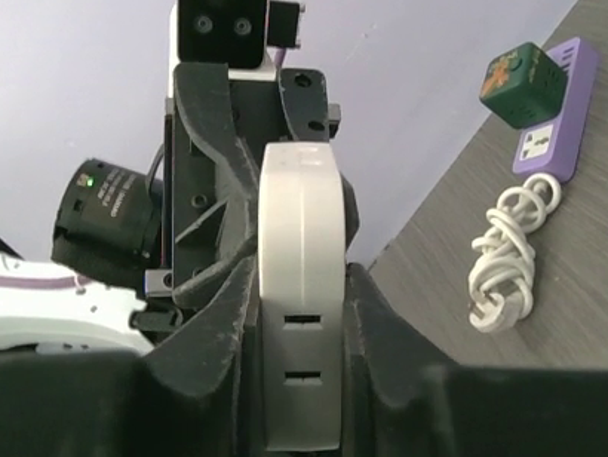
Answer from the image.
[request] the camera and the surface at (335,330) more than 0.25 meters apart? True or false?
[reply] False
[request] Let me know whether the surface at (546,336) is farther from the camera than 1.2 meters. True or false?
[reply] False
[request] Under 0.4 meters from the camera, the surface at (432,101)? True or false?
[reply] False
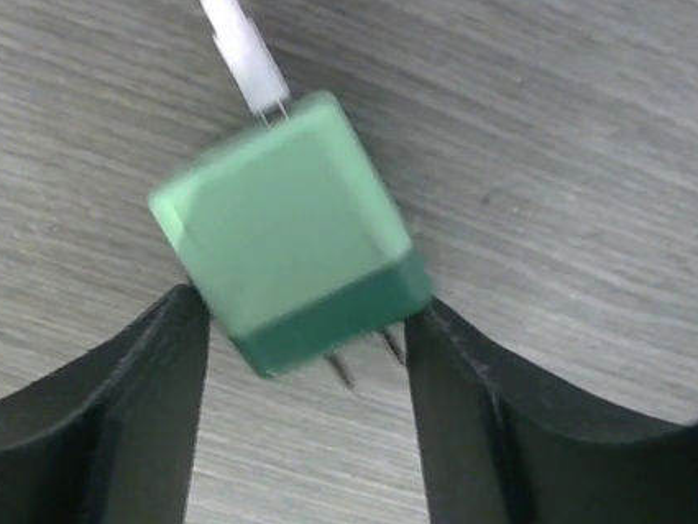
[request] the camera and the surface at (452,303) more than 0.093 meters apart? True or false?
[reply] True
[request] Let me know whether the surface at (280,401) is farther from the camera than 0.3 meters. True or false?
[reply] False
[request] Under 0.3 meters from the camera, the surface at (309,145)? True or false?
[reply] True
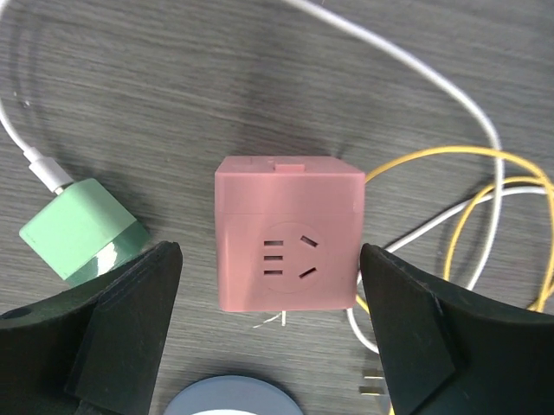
[request] the camera and the surface at (318,372) more than 0.1 meters apart? True or false?
[reply] True
[request] Let me know whether the surface at (222,316) is farther from the camera than 0.1 meters. True or false?
[reply] True
[request] Under 0.06 meters from the camera, the surface at (250,207)? True or false?
[reply] False
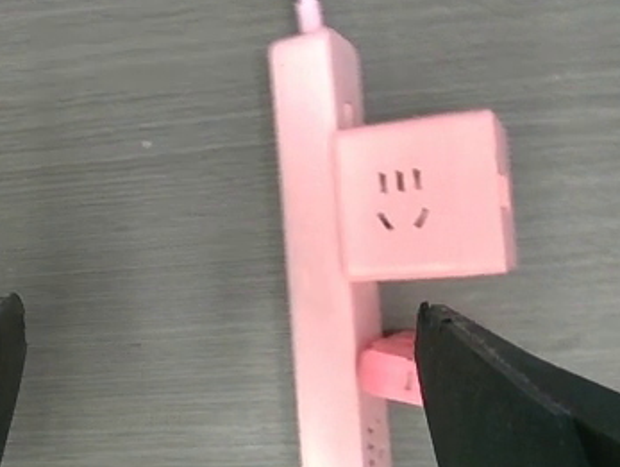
[request] the camera and the surface at (129,190) more than 0.26 meters apart? True or false?
[reply] True
[request] Let me know whether the surface at (470,246) is farther from the camera than 0.14 meters. True or false?
[reply] True
[request] Under 0.2 meters from the camera, the surface at (220,428)? True or false?
[reply] False
